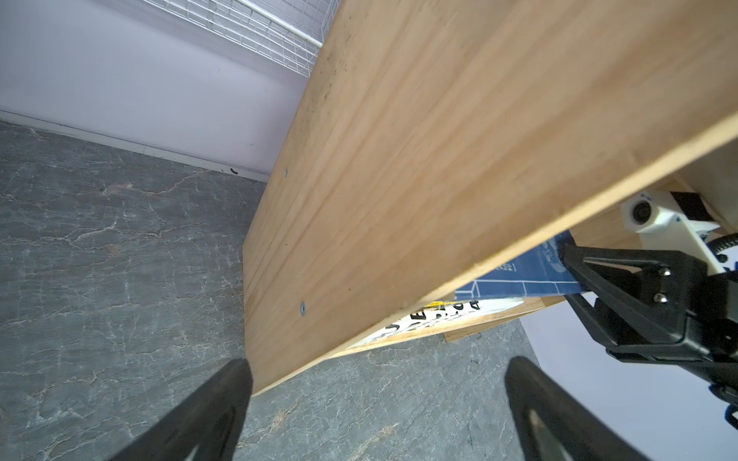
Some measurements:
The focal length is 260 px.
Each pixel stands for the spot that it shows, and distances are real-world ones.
Q1. dist pixel (457,381) to pixel (536,119)?
A1. about 0.548 metres

Q2. Of pixel (457,381) and pixel (274,276), which one is farther from the camera?
A2. pixel (457,381)

Q3. the depth at pixel (536,119)?
A3. about 0.077 metres

Q4. Identify the one closer to the camera: pixel (338,291) or pixel (605,260).
A4. pixel (338,291)

Q5. What's the distance between pixel (668,332) and pixel (274,276)?
A5. about 0.314 metres

Q6. Need to know how much deeper pixel (668,332) is than pixel (469,63).
A6. about 0.075 metres

Q7. How distant is pixel (605,260) from pixel (469,63)?
A7. about 0.198 metres

